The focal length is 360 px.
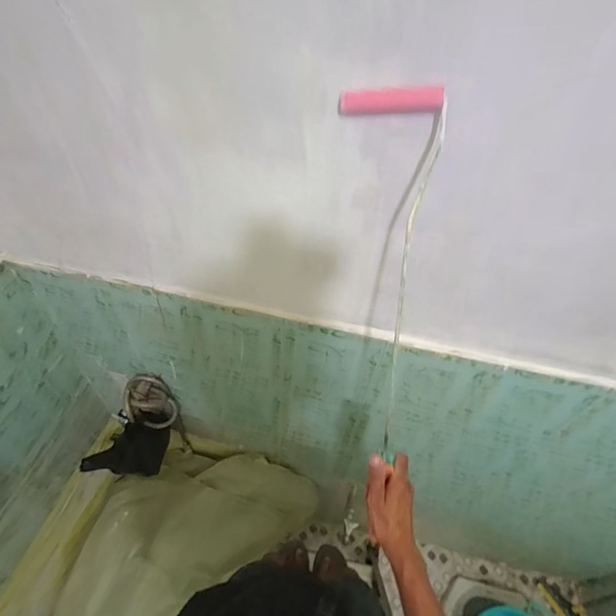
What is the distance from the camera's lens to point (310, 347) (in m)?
0.733

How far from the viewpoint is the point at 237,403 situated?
97.9cm

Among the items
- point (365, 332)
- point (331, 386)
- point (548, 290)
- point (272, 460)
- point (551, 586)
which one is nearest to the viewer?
point (548, 290)

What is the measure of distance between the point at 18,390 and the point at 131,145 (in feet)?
2.324

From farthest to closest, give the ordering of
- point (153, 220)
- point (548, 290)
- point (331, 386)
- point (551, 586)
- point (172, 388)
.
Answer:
point (551, 586) > point (172, 388) > point (331, 386) > point (153, 220) > point (548, 290)

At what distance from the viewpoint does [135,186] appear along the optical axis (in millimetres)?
565

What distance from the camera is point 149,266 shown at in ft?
2.278

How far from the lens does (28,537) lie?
0.994m

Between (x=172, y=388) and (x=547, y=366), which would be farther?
(x=172, y=388)

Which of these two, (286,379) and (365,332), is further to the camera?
(286,379)

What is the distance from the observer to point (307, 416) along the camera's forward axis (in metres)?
0.943

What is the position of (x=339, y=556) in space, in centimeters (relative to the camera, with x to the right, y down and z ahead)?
(10.1, 78.8, 112.6)

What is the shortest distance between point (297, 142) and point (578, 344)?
0.547m

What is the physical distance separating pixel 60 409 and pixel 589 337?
4.157 feet

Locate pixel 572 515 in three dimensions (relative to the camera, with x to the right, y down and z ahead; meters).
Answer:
(0.745, 0.585, 1.001)

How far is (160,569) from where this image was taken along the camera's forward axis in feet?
3.714

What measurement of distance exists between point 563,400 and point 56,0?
977mm

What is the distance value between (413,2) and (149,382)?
3.183 feet

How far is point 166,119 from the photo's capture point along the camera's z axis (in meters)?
0.479

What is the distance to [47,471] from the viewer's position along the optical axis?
1.020m

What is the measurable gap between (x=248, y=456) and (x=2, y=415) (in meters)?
0.681

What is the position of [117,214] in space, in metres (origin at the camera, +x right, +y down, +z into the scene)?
(-0.334, -0.164, 0.624)

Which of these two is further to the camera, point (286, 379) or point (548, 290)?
point (286, 379)
